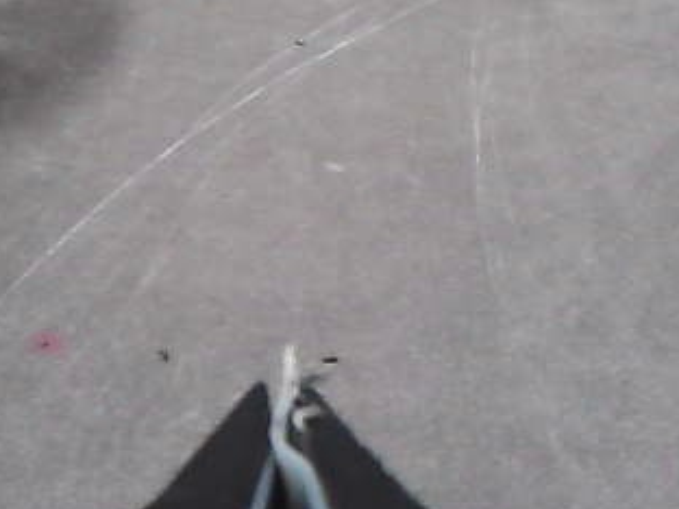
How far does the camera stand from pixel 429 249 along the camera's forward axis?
36.9 centimetres

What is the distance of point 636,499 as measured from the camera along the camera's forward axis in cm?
28.3

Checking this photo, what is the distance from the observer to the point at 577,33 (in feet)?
1.838

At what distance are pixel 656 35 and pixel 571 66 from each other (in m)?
0.081

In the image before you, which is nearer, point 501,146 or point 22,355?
point 22,355

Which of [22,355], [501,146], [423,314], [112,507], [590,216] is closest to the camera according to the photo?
[112,507]

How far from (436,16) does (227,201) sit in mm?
235

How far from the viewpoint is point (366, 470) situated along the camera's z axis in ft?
0.342

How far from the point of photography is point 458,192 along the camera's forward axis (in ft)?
1.329

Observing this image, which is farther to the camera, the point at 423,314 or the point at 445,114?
the point at 445,114

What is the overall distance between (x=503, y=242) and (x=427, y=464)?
122mm

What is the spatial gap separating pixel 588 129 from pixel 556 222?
9.0cm

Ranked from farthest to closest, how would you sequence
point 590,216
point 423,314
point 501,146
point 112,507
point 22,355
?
point 501,146
point 590,216
point 423,314
point 22,355
point 112,507

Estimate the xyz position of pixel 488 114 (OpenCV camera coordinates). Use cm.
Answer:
(7.0, -6.7, 46.7)

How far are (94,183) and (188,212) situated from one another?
0.040 metres

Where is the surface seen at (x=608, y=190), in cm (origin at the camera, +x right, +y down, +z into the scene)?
(11.3, -2.7, 42.2)

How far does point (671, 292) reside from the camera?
0.365 m

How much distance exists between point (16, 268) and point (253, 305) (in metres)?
0.082

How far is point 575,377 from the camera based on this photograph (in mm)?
321

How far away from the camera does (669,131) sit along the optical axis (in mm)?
473

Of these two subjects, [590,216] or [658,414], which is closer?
[658,414]

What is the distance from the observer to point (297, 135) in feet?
1.399

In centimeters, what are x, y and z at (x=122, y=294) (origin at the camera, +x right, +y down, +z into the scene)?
(-7.2, 1.3, 32.4)
